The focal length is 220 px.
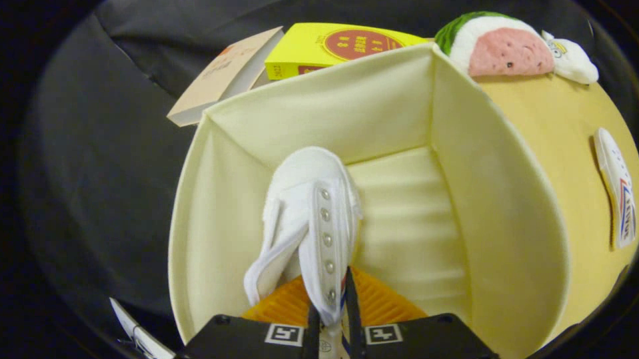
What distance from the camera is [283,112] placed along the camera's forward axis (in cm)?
15.8

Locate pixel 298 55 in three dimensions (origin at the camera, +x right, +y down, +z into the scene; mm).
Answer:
(-36, -205, 262)

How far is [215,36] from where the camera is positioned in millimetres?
426

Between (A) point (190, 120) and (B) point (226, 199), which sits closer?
(B) point (226, 199)

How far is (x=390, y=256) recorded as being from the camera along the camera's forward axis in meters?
0.19

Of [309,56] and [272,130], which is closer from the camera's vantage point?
[272,130]

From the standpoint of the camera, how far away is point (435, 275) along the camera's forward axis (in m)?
0.16

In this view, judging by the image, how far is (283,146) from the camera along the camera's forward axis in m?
0.19

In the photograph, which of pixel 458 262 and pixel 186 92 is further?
pixel 186 92

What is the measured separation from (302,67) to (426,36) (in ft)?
1.50

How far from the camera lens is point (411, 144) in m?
0.21

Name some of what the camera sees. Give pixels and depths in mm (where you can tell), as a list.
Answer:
- yellow table [560, 132]
- plush watermelon slice [496, 46]
- tan card [226, 75]: 279 mm
- yellow carton [333, 46]: 269 mm
- open storage box [493, 212]
- white shoe [306, 218]

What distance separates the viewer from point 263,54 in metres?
0.31

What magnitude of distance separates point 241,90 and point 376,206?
0.860 feet

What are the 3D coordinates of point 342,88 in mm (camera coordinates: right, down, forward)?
(15, -73, 137)

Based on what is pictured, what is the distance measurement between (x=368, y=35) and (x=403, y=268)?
1.307 ft

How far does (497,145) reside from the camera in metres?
0.09

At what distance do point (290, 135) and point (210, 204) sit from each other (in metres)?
0.09
